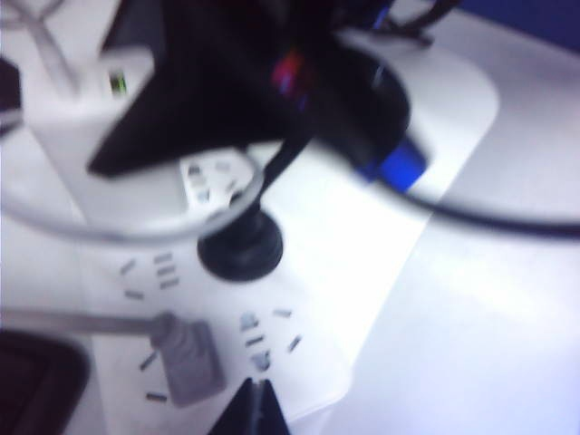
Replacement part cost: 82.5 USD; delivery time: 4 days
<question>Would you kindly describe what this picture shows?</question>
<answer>A blurry close-up shows a white power strip on a pale surface with plugs and cables attached, partly hidden by a dark object in front.</answer>
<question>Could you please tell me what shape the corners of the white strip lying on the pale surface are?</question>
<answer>The corners of the white strip are rounded.</answer>
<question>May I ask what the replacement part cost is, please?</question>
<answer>82.5 USD</answer>
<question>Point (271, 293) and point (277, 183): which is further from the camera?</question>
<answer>point (277, 183)</answer>
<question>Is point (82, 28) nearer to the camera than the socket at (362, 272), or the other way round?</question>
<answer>the socket at (362, 272)</answer>
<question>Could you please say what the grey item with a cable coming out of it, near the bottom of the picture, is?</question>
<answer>A grey plug</answer>
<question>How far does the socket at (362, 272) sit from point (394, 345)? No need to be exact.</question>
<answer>~4 centimeters</answer>
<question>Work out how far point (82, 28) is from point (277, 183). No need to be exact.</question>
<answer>~20 centimeters</answer>
